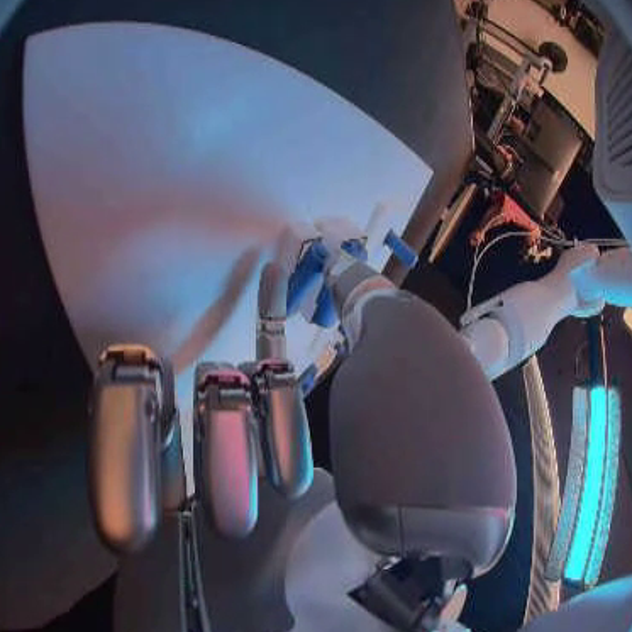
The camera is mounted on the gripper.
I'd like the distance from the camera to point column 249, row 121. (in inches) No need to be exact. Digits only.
3
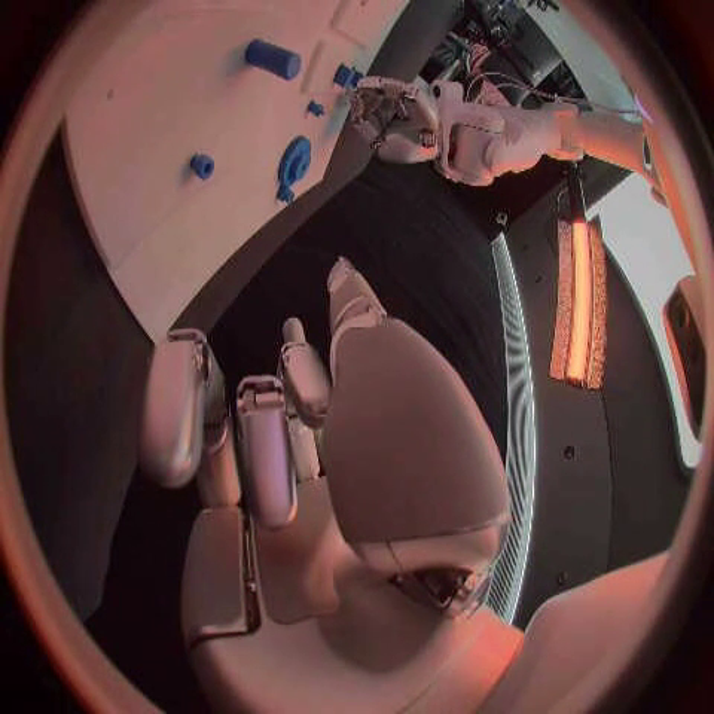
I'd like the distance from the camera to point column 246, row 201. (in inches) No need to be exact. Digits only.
8
